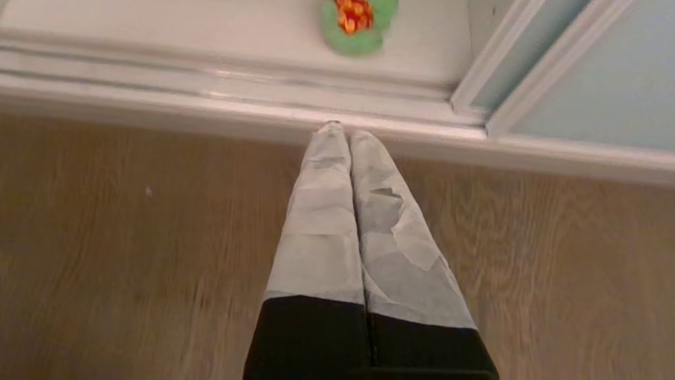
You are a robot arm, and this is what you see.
Input: camera to the spot at pixel (537, 98) distance pls
In m, please. Answer in a sentence.
Output: The distance from the camera to the spot at pixel (537, 98) is 0.619 meters.
Input: Camera-to-spot at pixel (191, 167) range? In m, please. Answer in a sentence.
Output: Measured from the camera, the spot at pixel (191, 167) is 0.724 meters away.
Input: Estimate how far from the lens the spot at pixel (215, 173) is. In m, please. Answer in a sentence.
Output: The spot at pixel (215, 173) appears at a camera distance of 0.726 meters.
Input: The spot at pixel (571, 166): less than 2 meters from camera? Yes or no?
Output: Yes.
